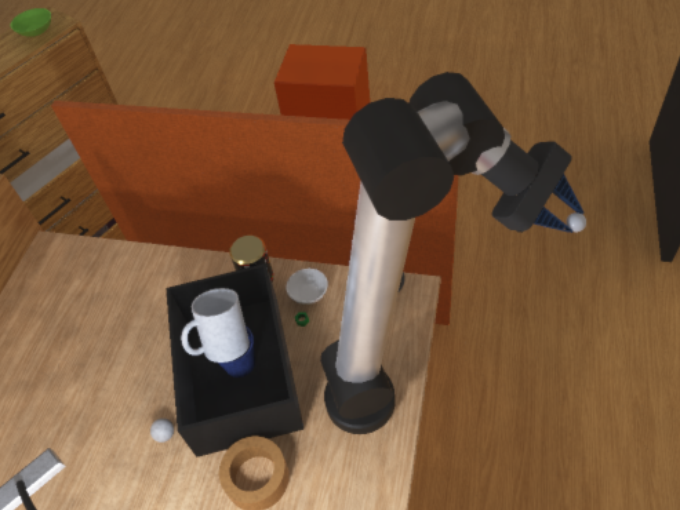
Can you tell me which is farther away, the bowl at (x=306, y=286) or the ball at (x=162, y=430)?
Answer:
bowl
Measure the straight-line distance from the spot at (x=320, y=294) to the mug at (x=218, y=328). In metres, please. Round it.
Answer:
0.3
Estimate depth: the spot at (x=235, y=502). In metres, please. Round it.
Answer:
1.1
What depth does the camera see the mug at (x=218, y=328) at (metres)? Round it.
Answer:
1.2
